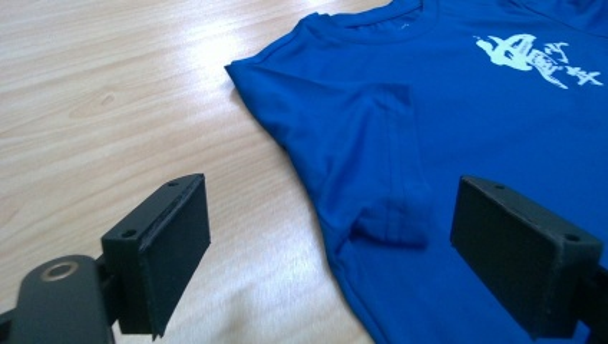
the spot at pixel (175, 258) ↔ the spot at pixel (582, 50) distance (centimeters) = 34.5
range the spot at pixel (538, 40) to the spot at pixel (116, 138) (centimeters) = 34.0
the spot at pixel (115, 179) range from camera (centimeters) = 16.9
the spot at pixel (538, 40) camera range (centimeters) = 26.8
